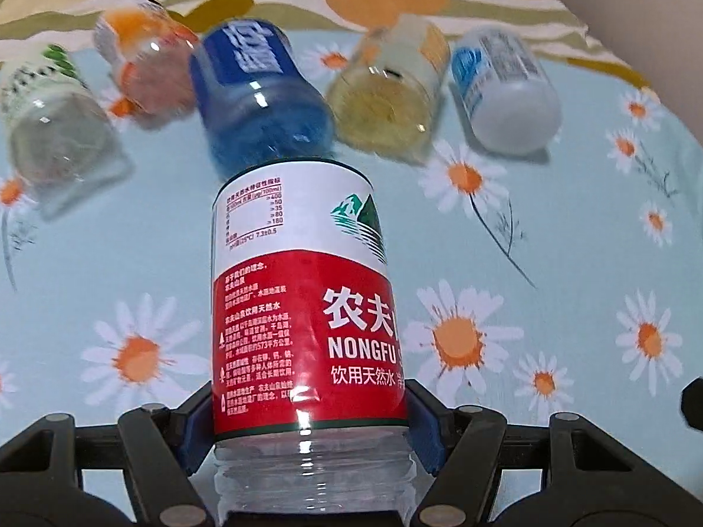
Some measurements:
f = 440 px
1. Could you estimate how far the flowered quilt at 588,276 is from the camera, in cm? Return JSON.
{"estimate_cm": 22.1}
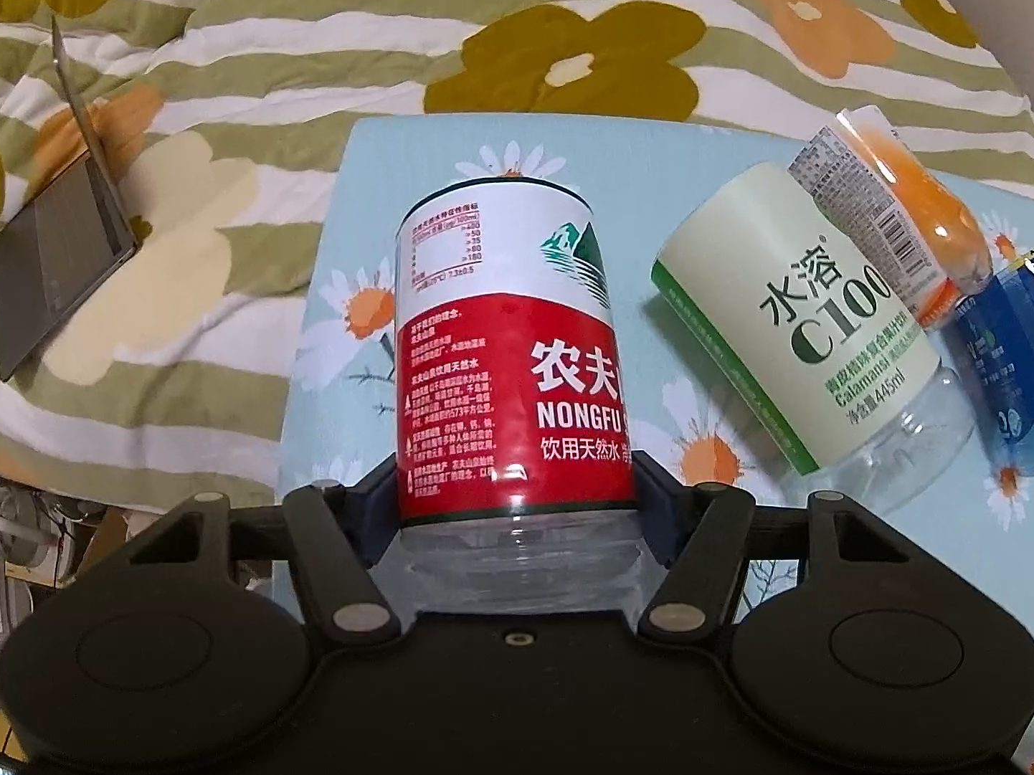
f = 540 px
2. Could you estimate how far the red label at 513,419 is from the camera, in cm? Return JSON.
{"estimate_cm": 11.1}
